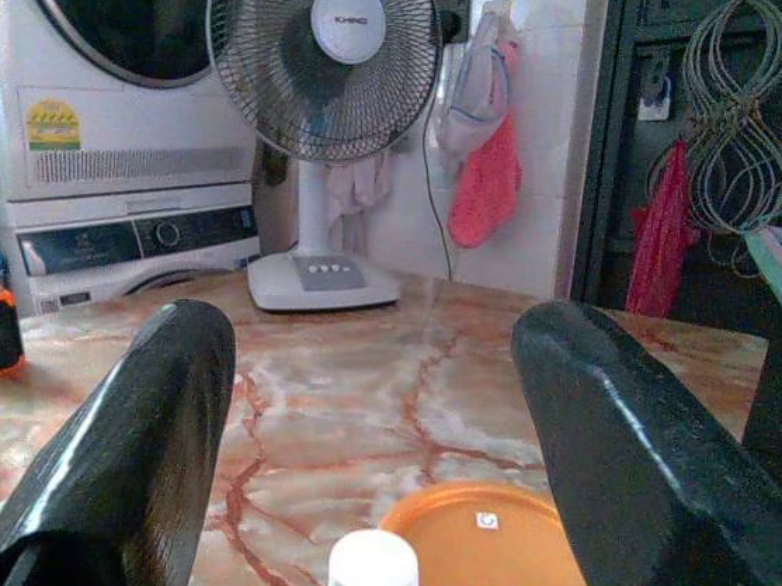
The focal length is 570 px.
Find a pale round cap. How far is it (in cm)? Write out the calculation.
Location: (375, 576)
Edges: (329, 580), (417, 580)
Size in pixels = 417 - 329 = 88 px
Actual size: about 3.0 cm
Distance from the camera = focal length * actual size / size in pixels = 570 * 3.0 / 88 = 19.4 cm
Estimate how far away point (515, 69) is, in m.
1.003
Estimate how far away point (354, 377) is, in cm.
62.6
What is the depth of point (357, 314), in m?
0.843
